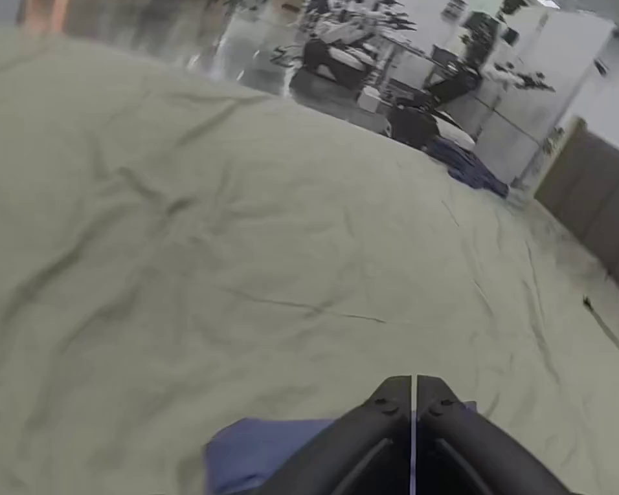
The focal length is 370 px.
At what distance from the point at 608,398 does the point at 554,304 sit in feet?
0.756

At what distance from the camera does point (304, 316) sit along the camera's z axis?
14.96 inches

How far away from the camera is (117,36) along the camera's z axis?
278.7 centimetres

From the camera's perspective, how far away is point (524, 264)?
0.691 metres

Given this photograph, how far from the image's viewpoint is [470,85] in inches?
96.29

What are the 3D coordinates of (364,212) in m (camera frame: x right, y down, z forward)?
(0.092, -0.059, 0.620)

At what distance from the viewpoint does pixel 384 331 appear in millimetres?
400

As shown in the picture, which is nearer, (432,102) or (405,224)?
(405,224)

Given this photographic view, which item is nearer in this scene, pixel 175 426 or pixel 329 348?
pixel 175 426

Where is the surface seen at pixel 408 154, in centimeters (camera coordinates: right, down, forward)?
(28.7, -27.5, 103.5)

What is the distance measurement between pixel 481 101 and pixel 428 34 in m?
2.590

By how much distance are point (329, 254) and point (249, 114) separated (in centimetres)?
47.3

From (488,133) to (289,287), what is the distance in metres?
3.641

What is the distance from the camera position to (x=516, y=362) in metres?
0.422

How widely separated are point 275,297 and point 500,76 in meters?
2.677

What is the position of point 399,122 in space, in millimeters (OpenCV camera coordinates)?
(648, -939, 2585)

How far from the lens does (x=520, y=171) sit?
2709mm

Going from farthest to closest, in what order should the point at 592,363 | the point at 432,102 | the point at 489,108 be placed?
the point at 489,108 → the point at 432,102 → the point at 592,363

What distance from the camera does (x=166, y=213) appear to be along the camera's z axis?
1.396ft

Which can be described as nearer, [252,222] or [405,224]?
[252,222]

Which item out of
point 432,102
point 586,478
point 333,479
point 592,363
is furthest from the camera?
point 432,102

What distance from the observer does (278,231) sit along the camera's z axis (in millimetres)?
487

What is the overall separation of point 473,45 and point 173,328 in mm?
2926
